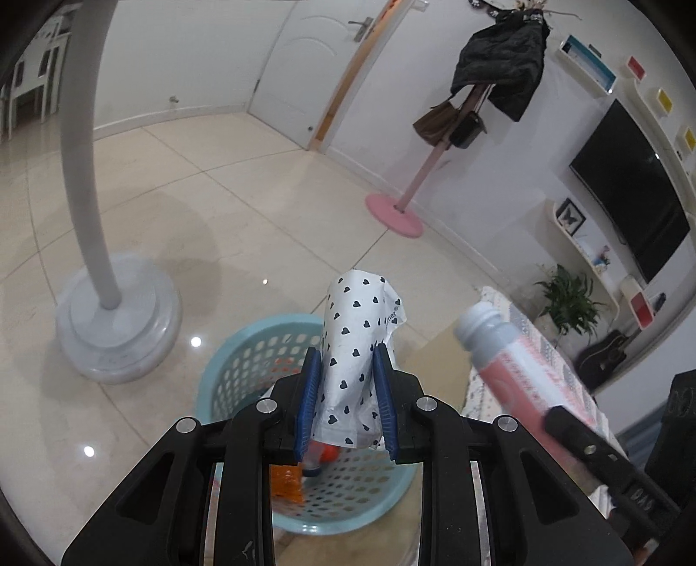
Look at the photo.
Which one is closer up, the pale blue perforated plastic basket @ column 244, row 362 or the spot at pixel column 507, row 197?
The pale blue perforated plastic basket @ column 244, row 362

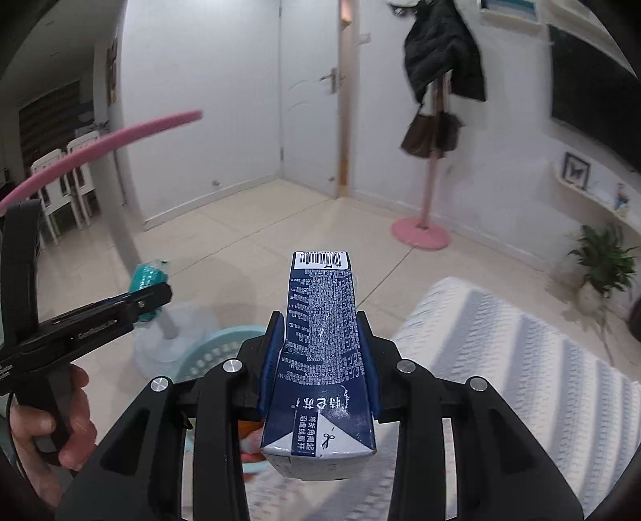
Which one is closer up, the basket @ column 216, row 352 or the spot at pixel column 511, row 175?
The basket @ column 216, row 352

